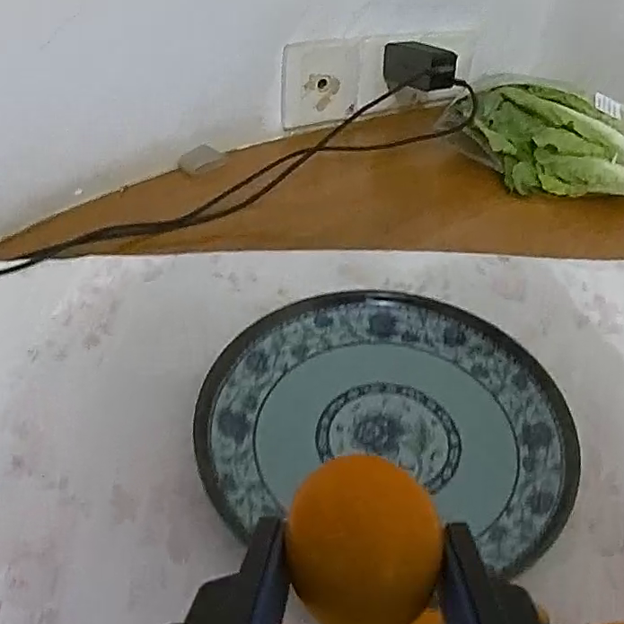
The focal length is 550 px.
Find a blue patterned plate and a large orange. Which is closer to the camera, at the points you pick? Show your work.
Blue patterned plate: at (417, 382), depth ≈ 28.0 cm
Large orange: at (363, 528), depth ≈ 10.2 cm
Depths: 10.2 < 28.0
Closer: large orange
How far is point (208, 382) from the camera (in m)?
0.25
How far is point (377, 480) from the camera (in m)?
0.11
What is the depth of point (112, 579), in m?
0.20
